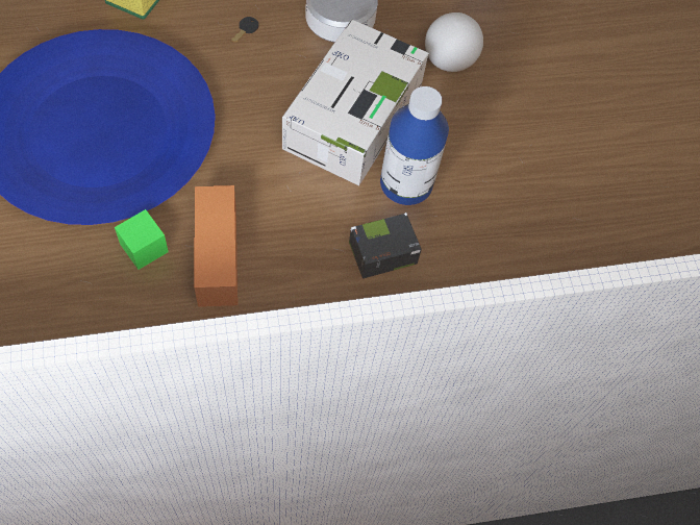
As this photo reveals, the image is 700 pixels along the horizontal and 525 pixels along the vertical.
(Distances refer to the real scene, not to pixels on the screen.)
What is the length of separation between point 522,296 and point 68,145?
532 mm

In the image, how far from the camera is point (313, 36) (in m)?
1.074

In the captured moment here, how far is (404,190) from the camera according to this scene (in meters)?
0.949

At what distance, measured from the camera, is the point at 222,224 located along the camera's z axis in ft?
2.943

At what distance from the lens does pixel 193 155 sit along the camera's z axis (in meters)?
0.966

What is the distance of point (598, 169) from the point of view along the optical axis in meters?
1.014

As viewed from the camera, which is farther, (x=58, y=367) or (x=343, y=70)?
(x=343, y=70)

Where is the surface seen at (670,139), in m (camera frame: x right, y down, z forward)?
(0.365, -0.141, 1.040)

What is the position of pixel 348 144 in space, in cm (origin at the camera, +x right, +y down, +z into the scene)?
(-0.2, -12.3, 93.2)

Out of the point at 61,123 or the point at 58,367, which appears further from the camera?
the point at 61,123

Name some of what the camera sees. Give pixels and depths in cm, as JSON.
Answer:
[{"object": "box", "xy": [352, 101], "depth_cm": 95.8}, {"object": "block", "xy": [216, 246], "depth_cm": 88.5}]

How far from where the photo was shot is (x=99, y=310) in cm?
89.3

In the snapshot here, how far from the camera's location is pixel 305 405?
89.7cm

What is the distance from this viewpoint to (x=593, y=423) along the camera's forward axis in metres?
1.168

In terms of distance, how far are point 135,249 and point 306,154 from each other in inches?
8.61

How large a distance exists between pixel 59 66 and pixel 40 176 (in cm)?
14.8

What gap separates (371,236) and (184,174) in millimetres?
213
